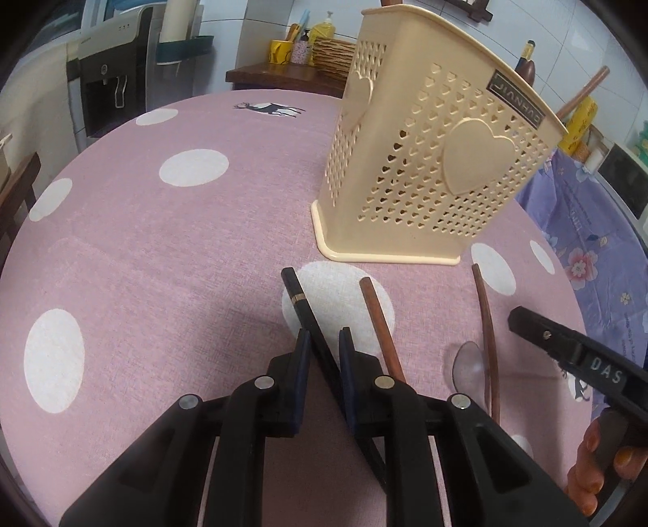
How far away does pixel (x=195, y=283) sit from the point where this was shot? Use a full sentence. Relative to the camera, pixel (x=195, y=283) sits at a depth of 5.3 in.
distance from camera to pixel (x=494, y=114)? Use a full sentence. As far as I can tell, pixel (x=494, y=114) is 3.3 in from the camera.
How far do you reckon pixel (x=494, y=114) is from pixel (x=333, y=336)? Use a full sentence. The distance separating pixel (x=494, y=114) and pixel (x=333, y=336) is roughly 5.9 in.
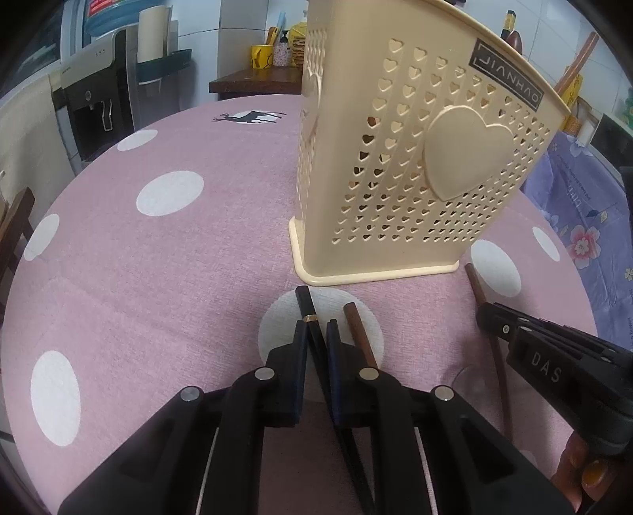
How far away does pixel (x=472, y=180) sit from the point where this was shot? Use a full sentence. Relative to the camera, pixel (x=472, y=180) sits at a depth of 3.8 in.
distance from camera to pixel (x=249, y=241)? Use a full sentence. As far as I can tell, pixel (x=249, y=241) is 6.5 in from the camera.
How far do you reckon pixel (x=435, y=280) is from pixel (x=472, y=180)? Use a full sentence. The distance separating pixel (x=435, y=280) and pixel (x=472, y=180) is roughly 3.5 in.
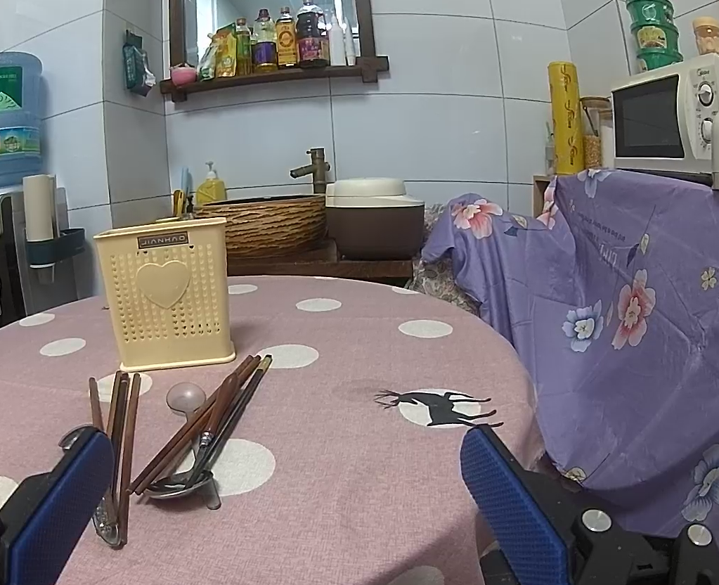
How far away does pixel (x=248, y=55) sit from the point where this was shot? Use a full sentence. Relative to the camera, pixel (x=248, y=55) sits at a depth of 49.0 in.
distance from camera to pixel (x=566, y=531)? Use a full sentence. As far as I can tell, pixel (x=566, y=531) is 2.7 in from the camera.
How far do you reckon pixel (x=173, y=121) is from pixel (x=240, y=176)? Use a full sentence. The distance separating pixel (x=173, y=121) and pixel (x=240, y=176) is roughly 13.0 in.
